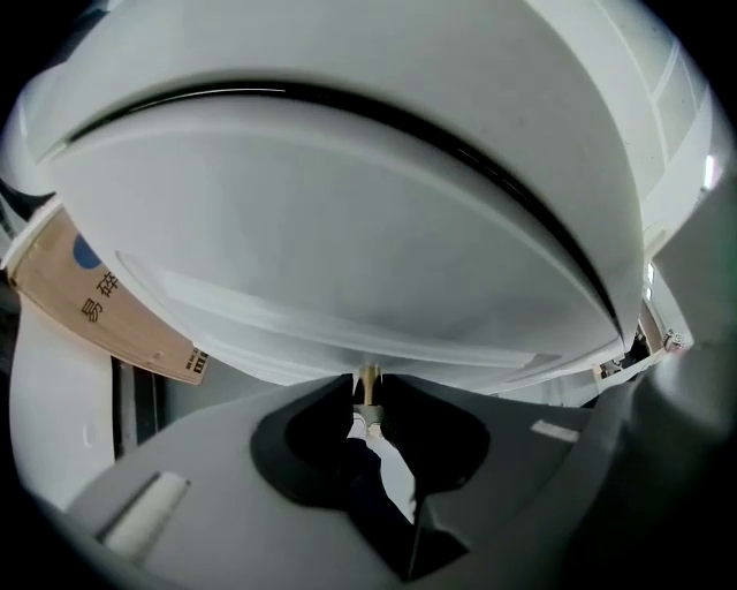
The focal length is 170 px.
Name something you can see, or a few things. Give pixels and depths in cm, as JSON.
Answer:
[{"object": "small drawer knob", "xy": [370, 383], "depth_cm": 9.2}]

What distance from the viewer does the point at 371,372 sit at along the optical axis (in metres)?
0.095

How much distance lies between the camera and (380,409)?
9.2cm
